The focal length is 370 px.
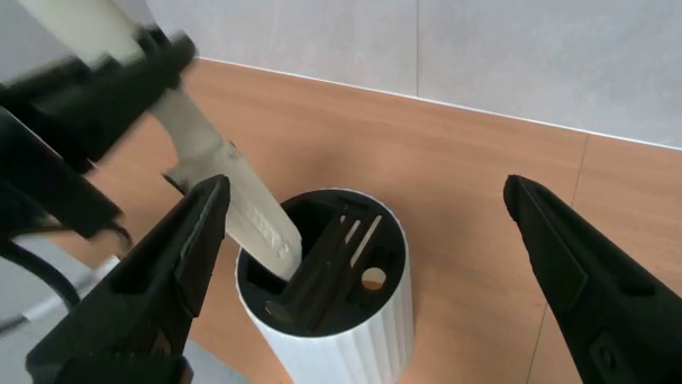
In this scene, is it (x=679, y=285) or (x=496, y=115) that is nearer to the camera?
(x=679, y=285)

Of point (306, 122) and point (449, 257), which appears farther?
point (306, 122)

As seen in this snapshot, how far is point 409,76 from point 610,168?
0.380 metres

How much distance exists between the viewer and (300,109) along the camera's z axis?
2.737ft

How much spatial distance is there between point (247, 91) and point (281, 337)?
2.480 feet

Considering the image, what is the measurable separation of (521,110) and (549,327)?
1.210 feet

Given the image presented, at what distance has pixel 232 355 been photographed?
1.550 feet

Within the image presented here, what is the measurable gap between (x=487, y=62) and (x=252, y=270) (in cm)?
51.5

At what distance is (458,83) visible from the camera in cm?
66.0

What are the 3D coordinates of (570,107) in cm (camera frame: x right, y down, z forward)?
(37.4, -13.8, 58.5)

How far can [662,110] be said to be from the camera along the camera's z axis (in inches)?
20.41

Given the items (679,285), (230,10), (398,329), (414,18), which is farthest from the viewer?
(230,10)

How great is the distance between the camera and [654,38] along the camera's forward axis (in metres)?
0.467

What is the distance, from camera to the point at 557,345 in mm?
420

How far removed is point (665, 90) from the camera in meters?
0.499

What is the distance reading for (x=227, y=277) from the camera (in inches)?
21.98

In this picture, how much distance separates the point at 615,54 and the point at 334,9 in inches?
18.35

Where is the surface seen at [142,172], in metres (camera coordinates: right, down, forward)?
(-0.440, -0.043, 0.803)

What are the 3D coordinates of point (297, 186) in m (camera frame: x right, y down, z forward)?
(-0.080, -0.009, 0.673)

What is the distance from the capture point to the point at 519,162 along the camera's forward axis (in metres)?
0.615

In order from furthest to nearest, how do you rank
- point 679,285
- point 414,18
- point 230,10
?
point 230,10
point 414,18
point 679,285

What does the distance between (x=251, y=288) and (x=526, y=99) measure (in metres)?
0.550
